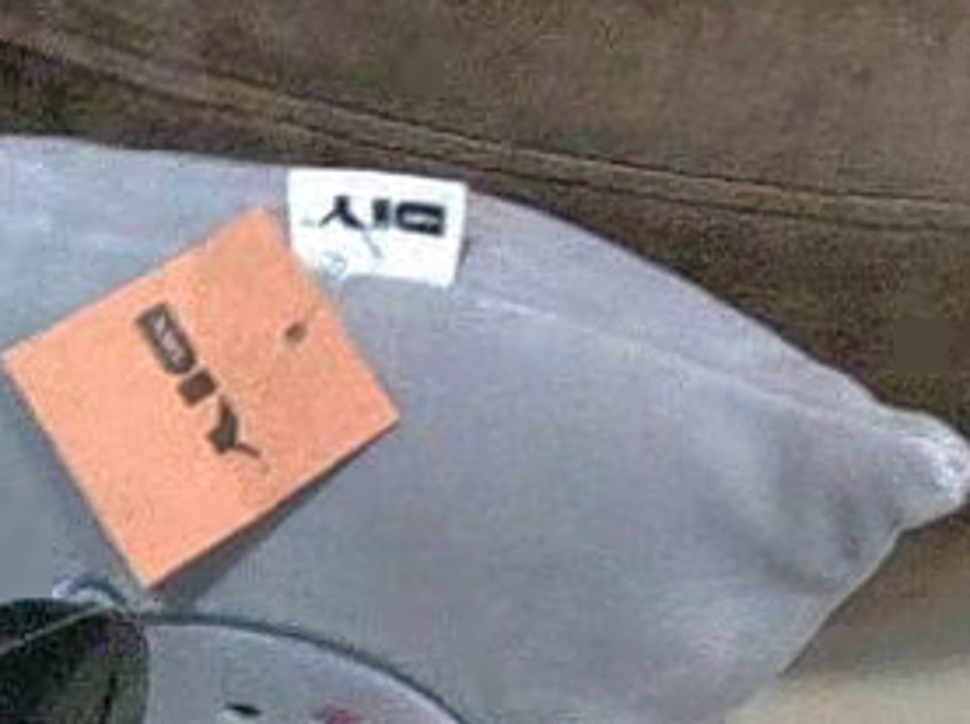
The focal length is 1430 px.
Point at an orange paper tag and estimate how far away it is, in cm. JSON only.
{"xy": [208, 386], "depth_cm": 21.4}
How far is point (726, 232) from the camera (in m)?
0.29
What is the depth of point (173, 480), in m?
0.21
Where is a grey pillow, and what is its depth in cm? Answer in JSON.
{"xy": [435, 683], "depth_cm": 24.2}
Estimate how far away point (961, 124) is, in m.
0.28
